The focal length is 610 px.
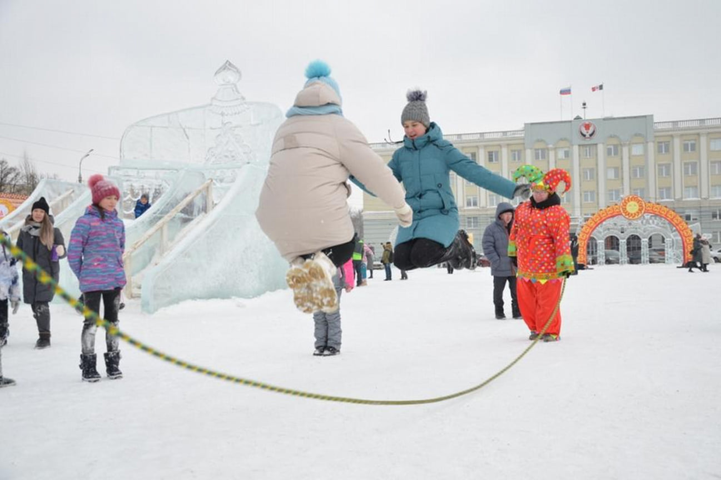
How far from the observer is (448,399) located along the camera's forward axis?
4.36 m

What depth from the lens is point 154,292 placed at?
11.0 metres

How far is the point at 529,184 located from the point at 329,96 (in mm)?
1783

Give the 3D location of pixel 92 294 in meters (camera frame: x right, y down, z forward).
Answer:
(-2.57, 0.52, 5.83)

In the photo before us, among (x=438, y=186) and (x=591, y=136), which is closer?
(x=438, y=186)

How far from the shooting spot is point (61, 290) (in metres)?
2.20

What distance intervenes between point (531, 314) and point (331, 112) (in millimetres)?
4693

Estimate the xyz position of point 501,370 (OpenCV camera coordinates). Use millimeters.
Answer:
(1229, 1144, 5332)

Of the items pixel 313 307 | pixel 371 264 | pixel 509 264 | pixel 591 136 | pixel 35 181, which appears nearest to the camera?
pixel 313 307

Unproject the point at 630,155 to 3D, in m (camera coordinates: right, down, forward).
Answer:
(26.11, -8.16, 59.06)

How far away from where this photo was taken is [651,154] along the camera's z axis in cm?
5850

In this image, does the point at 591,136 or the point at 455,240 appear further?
the point at 591,136

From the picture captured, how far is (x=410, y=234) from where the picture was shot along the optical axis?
490 cm

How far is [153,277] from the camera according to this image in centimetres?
1098

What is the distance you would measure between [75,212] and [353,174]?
12.1 metres

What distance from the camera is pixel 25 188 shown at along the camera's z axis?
1957 inches

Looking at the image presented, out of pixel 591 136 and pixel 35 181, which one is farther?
pixel 591 136

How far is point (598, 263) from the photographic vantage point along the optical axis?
1567 inches

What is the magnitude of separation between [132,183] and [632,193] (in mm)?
53159

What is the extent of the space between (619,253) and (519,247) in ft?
120

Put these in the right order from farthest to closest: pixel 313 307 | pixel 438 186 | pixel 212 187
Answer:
1. pixel 212 187
2. pixel 438 186
3. pixel 313 307

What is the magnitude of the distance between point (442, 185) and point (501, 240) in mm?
5426

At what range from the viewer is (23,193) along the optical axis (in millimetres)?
46781
